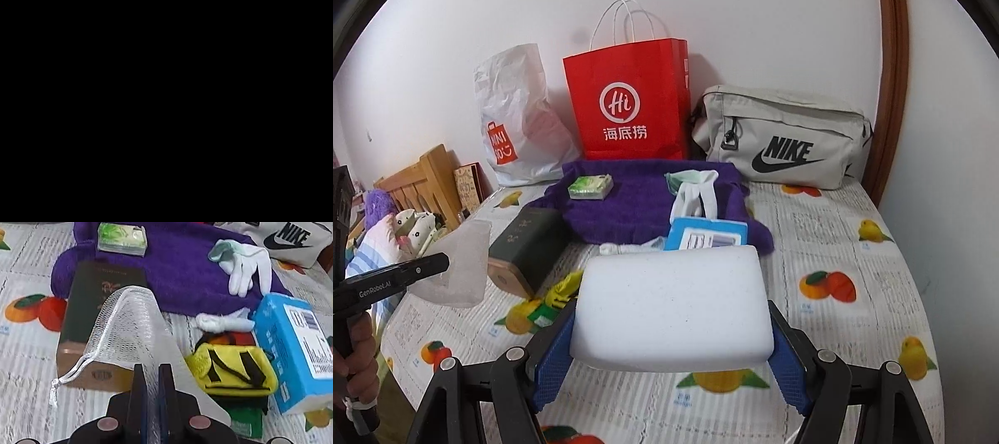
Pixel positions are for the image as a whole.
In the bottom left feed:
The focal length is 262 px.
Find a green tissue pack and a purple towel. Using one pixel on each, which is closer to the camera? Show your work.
Green tissue pack: pixel (121, 238), depth ≈ 39.0 cm
Purple towel: pixel (180, 261), depth ≈ 43.3 cm
Compare the depths: 39.0 < 43.3
Closer to the camera: green tissue pack
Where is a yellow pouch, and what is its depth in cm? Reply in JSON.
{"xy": [233, 367], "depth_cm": 27.8}
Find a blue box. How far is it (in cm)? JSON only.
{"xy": [299, 350], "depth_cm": 27.1}
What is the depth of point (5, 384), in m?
0.218
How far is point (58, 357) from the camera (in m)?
0.202
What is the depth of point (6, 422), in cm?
19.2
